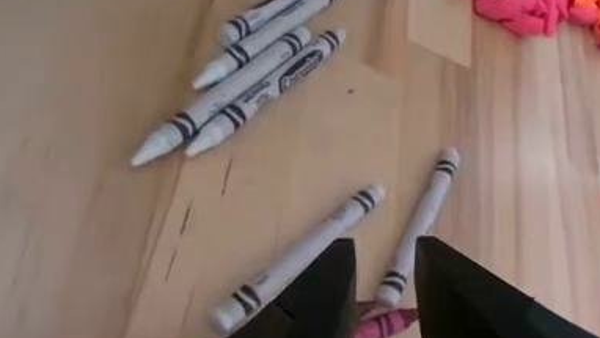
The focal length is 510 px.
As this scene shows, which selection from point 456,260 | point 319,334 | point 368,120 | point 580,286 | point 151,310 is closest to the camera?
point 319,334

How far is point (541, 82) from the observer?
286 mm

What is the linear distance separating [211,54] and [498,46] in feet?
0.553

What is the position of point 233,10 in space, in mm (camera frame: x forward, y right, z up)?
(211, -27, 65)

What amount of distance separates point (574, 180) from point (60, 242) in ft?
0.816

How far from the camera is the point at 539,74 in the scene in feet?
0.943

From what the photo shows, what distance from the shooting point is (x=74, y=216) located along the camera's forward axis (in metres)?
0.160

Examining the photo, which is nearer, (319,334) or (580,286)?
(319,334)

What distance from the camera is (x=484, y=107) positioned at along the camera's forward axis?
0.256 m

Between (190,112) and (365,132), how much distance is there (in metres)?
0.076

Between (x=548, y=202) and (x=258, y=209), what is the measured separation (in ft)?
0.520

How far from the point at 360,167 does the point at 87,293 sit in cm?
11.1

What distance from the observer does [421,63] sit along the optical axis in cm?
24.8

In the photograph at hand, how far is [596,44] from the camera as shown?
0.327 m

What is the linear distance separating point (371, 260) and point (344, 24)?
0.109 meters

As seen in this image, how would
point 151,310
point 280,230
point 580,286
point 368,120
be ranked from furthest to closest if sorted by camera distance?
point 580,286
point 368,120
point 280,230
point 151,310

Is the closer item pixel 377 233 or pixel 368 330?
pixel 368 330

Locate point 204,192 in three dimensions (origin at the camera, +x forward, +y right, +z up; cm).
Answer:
(17.9, -3.2, -0.8)

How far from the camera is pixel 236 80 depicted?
7.57 inches

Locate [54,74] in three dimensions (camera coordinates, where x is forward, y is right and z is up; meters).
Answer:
(0.172, -0.079, 0.031)

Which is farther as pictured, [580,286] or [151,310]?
[580,286]

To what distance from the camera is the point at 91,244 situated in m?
0.159

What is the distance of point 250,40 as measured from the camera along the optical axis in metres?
0.202
